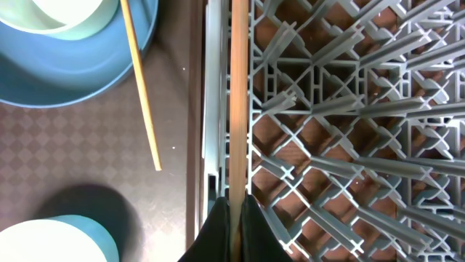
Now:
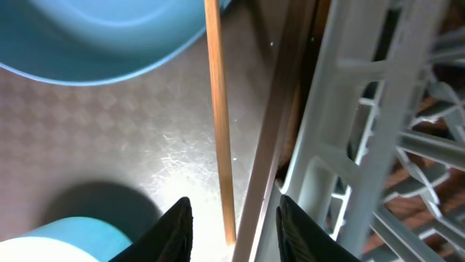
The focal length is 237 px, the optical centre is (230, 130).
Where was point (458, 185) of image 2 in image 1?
[321, 136]
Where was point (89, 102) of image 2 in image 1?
[65, 127]
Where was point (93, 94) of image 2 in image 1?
[67, 120]
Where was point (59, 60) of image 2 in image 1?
[43, 97]
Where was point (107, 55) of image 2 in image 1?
[76, 92]
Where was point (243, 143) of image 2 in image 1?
[177, 135]
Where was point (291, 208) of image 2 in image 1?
on the gripper
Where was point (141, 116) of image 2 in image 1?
[103, 130]
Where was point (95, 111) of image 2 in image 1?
[70, 132]
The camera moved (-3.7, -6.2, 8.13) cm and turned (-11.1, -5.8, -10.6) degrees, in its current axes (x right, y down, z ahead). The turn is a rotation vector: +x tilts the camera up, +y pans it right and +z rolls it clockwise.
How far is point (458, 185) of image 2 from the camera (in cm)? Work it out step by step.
In image 1: (321, 136)
Lens distortion: small
With the camera's turn undone = (321, 136) rotated by (11.1, 5.8, 10.6) degrees = (352, 109)
Disparity in x = 352 − 458 = -106 px
Pixels from centre = 352 − 230 = 122 px
Depth = (focal length × move right − pixels from centre × move ahead) / disparity = (237 × (-3.7) − 122 × 8.13) / (-106) = (-876.9 − 991.86) / (-106) = -1868.76 / (-106) = 17.6 cm
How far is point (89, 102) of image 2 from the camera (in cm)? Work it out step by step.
In image 1: (65, 127)
Lens distortion: small
With the camera's turn undone = (65, 127) rotated by (11.1, 5.8, 10.6) degrees = (101, 55)
Disparity in y = 55 − 102 = -47 px
Pixels from centre = 55 − 130 = -75 px
Depth = (focal length × move down − pixels from centre × move ahead) / disparity = (237 × (-6.2) − (-75) × 8.13) / (-47) = (-1469.4 − (-609.75)) / (-47) = -859.65 / (-47) = 18.3 cm
